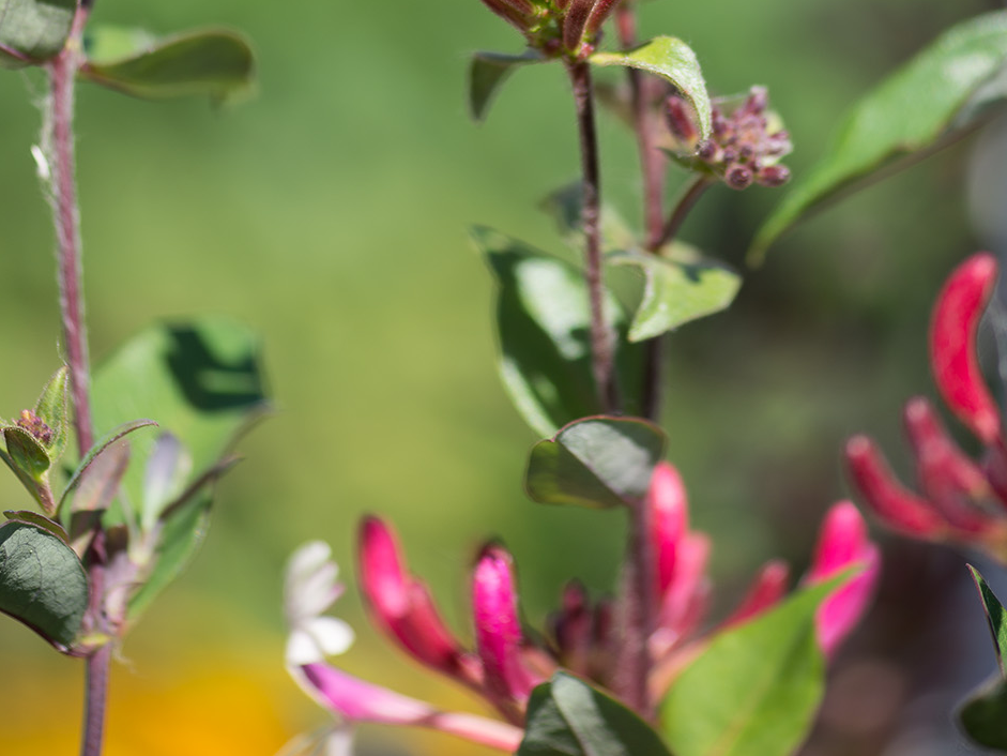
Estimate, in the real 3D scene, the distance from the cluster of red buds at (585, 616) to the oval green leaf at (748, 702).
Estimated: 2.9 cm.

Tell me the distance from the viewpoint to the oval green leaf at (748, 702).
It's roughly 24.5 cm from the lens.

